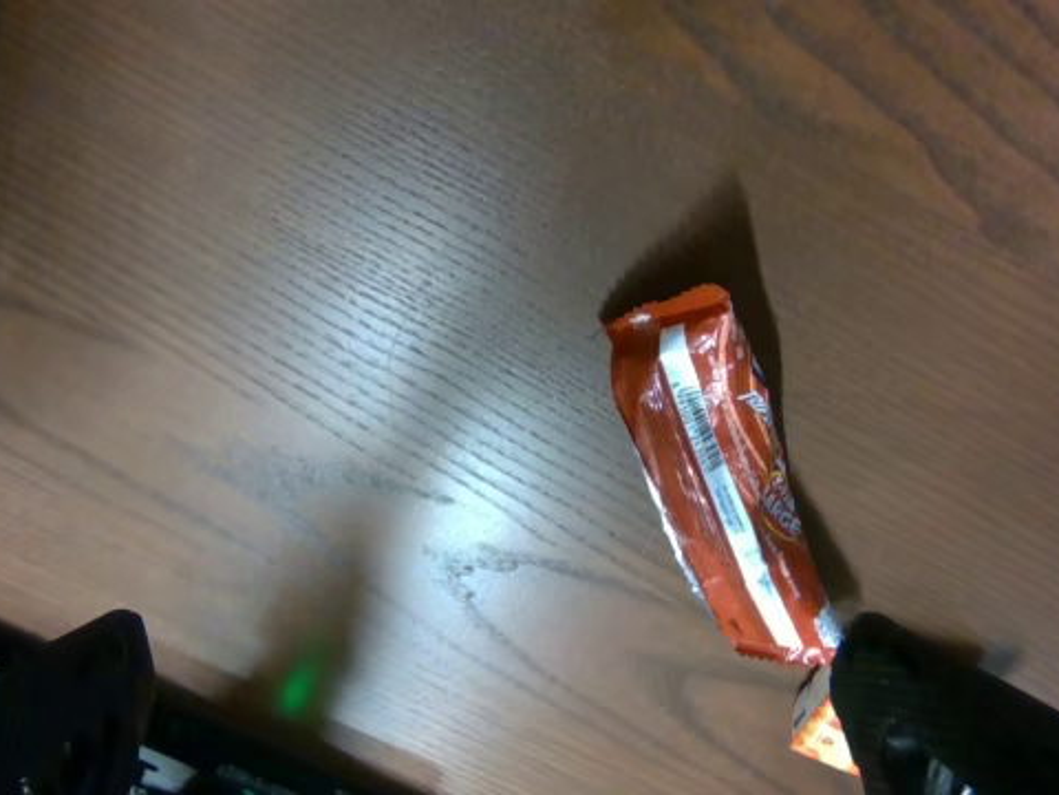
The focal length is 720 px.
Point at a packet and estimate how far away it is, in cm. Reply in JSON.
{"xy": [687, 376], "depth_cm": 23.4}
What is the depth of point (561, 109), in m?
0.227
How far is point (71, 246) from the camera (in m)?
0.273
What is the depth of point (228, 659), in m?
0.370
